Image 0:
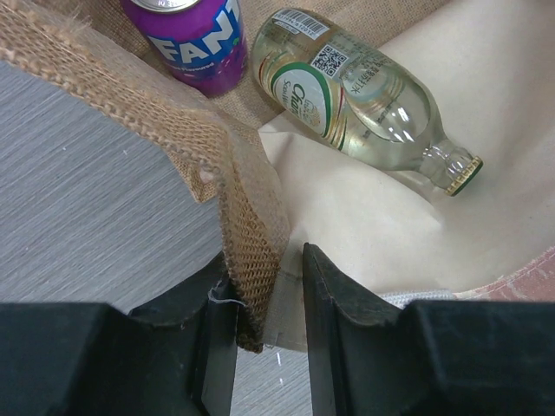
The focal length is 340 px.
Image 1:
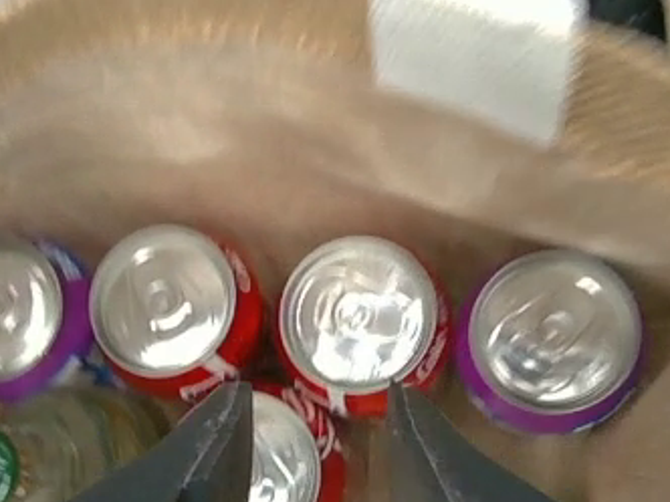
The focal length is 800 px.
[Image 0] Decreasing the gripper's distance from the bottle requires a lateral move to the right.
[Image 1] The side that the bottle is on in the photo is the left.
